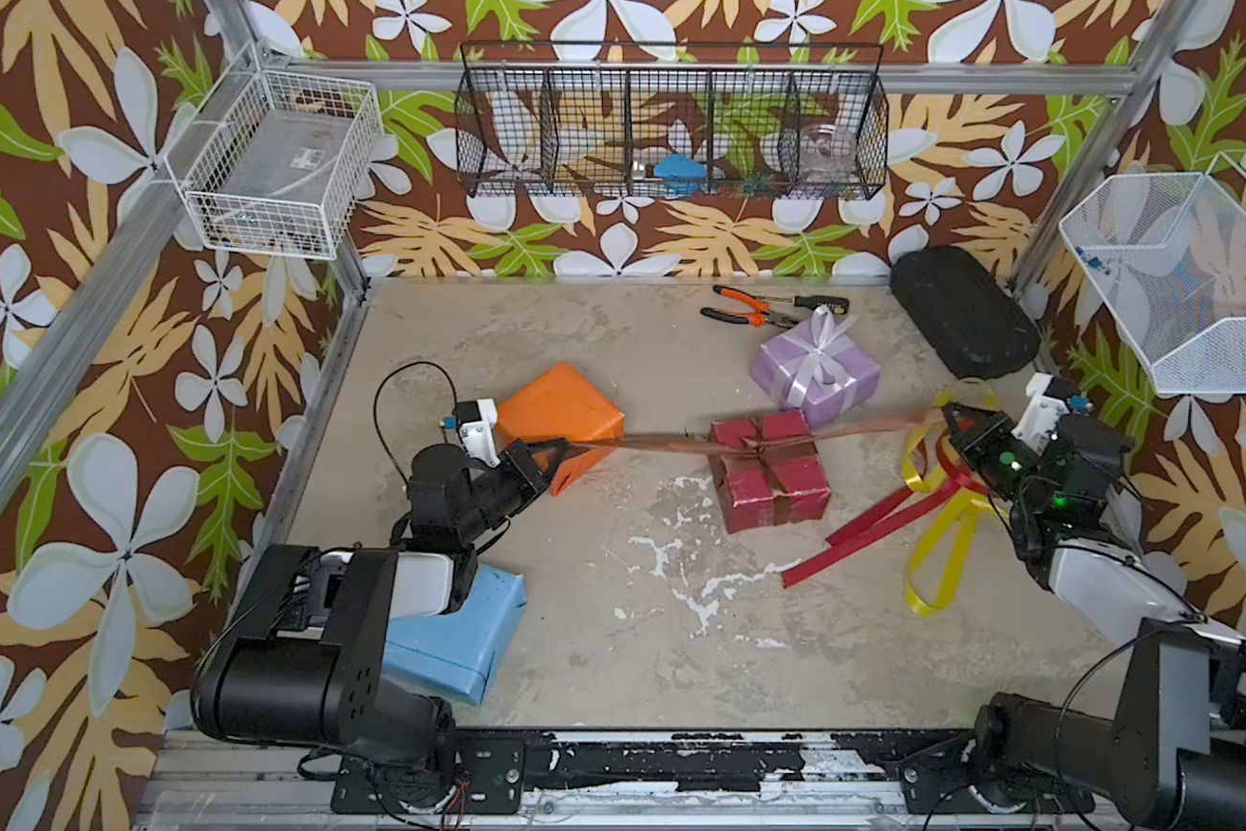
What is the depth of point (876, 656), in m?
0.84
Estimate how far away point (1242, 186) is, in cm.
79.2
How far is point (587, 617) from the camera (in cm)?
86.8
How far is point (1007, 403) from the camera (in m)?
1.06
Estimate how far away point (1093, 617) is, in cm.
57.5
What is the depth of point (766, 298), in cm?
119.7
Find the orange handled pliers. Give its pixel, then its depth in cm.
(764, 315), 116.0 cm
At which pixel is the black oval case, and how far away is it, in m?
(982, 330), 1.089 m
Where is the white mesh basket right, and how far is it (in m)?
(1219, 292), 0.826 m
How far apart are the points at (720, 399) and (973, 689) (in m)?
0.50
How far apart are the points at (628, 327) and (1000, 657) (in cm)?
70.2
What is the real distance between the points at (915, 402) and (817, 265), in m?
0.31
